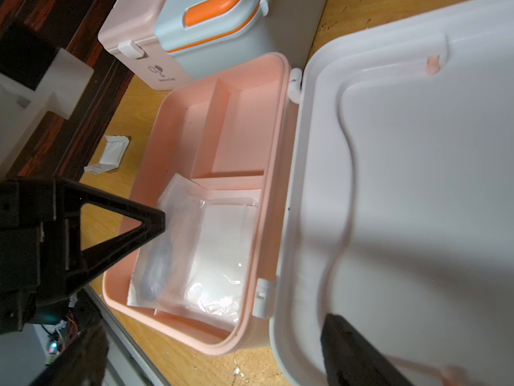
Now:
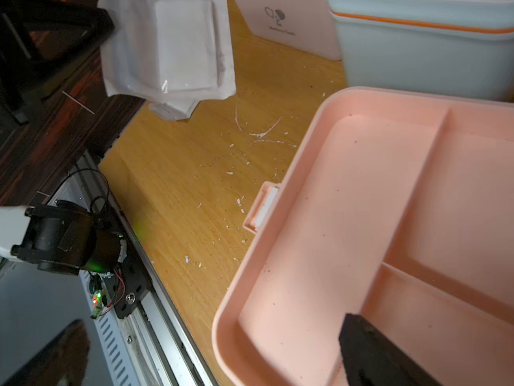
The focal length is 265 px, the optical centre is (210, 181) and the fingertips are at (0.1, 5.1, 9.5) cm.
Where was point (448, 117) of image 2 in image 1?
[220, 84]
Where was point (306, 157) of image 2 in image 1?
[158, 145]
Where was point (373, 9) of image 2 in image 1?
[180, 42]
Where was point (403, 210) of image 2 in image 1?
[200, 146]
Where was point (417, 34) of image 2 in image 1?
[207, 48]
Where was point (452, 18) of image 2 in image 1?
[212, 32]
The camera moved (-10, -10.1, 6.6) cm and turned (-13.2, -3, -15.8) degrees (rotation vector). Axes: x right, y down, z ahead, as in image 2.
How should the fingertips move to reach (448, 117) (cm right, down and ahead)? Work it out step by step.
Same point in image 1: (220, 84)
Lens distortion: small
Corrected for the turn = (220, 84) rotated by (13.2, 3, 15.8) degrees = (274, 16)
Parallax in x = 274 − 448 = -174 px
Pixels from centre = 274 − 210 = 64 px
Depth = (focal length × move right − pixels from centre × move ahead) / parallax = (265 × (-10) − 64 × 6.6) / (-174) = (-2650 − 422.4) / (-174) = -3072.4 / (-174) = 17.7 cm
Right of the camera ≈ 16.0 cm
Down from the camera ≈ -3.9 cm
Offset = (right, down, depth) − fingertips = (16.0, -3.9, 17.7) − (0.1, 5.1, 9.5) = (15.9, -9.0, 8.2) cm
Would the fingertips close on that exact spot? no
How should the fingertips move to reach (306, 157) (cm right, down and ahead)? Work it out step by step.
Same point in image 1: (158, 145)
Lens distortion: small
Corrected for the turn = (158, 145) rotated by (13.2, 3, 15.8) degrees = (190, 69)
Parallax in x = 190 − 306 = -116 px
Pixels from centre = 190 − 210 = -20 px
Depth = (focal length × move right − pixels from centre × move ahead) / parallax = (265 × (-10) − (-20) × 6.6) / (-116) = (-2650 − (-132)) / (-116) = -2518 / (-116) = 21.7 cm
Right of the camera ≈ 7.8 cm
Down from the camera ≈ -1.8 cm
Offset = (right, down, depth) − fingertips = (7.8, -1.8, 21.7) − (0.1, 5.1, 9.5) = (7.7, -6.9, 12.2) cm
Would the fingertips close on that exact spot? no
